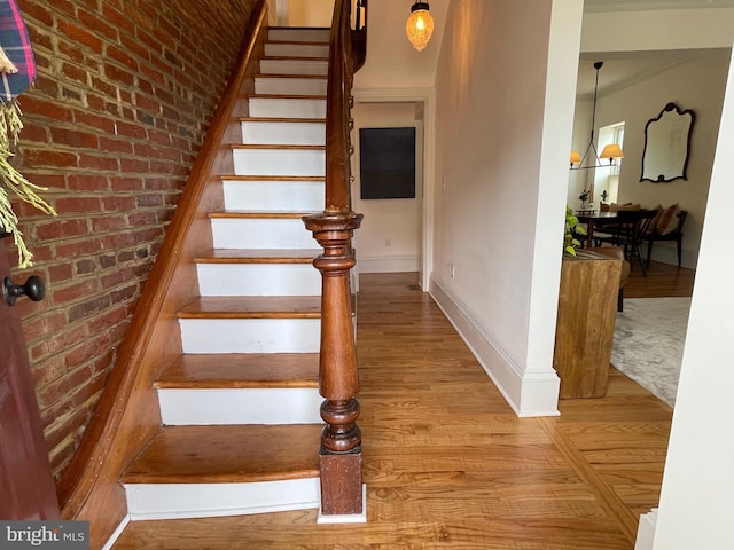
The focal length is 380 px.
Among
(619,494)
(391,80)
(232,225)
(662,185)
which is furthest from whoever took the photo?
(662,185)

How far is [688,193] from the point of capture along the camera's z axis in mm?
5070

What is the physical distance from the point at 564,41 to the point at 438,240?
239 centimetres

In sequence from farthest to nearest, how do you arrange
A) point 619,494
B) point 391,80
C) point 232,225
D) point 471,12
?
point 391,80, point 471,12, point 232,225, point 619,494

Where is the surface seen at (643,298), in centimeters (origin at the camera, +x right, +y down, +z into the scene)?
(278, 24, 377)

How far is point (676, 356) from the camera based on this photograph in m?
2.49

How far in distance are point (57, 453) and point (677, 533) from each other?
1.53m

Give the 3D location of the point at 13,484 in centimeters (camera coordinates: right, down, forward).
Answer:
(-71, 42, 75)

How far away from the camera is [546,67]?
5.22ft

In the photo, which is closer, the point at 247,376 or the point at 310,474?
the point at 310,474

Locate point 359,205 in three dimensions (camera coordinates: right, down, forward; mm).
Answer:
(-102, -953, 5160)

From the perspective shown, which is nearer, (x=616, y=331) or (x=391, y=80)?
(x=616, y=331)

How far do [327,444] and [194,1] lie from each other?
228 cm

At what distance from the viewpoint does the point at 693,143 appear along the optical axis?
16.4 ft

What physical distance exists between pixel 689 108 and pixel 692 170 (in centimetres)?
83

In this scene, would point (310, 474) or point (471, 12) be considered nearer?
point (310, 474)

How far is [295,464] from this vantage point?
4.26ft

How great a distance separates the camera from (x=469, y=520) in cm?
127

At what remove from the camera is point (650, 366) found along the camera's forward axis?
2379 mm

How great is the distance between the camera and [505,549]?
117cm

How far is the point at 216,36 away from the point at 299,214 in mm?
1264

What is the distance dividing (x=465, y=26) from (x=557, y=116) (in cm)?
164

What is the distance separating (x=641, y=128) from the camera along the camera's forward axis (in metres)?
5.96
